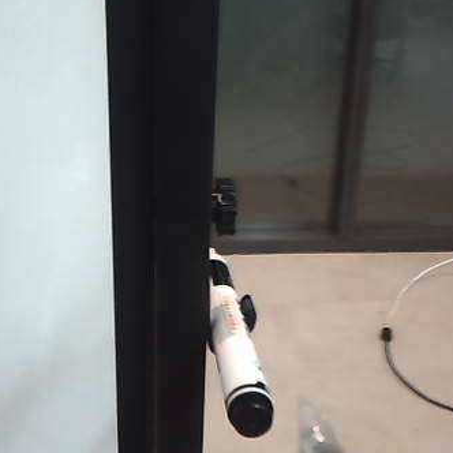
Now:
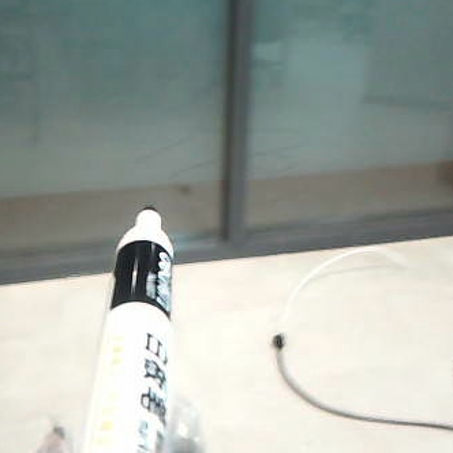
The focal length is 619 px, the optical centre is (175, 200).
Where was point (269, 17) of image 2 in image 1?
[390, 16]
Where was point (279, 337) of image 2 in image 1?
[386, 330]
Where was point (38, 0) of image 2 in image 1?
out of view
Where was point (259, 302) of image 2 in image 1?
[366, 297]
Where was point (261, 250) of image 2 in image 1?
[369, 247]
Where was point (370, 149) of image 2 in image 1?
out of view
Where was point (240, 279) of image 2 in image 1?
[347, 273]
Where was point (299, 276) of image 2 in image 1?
[408, 275]
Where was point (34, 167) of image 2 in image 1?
hidden
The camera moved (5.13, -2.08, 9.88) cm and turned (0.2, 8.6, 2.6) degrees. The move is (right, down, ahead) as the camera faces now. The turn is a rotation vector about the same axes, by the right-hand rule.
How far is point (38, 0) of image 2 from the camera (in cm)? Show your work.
In image 1: out of view, so can't triangulate
Depth ≈ 160.9 cm
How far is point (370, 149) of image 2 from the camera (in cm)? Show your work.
In image 1: out of view, so can't triangulate
Depth ≈ 200.0 cm
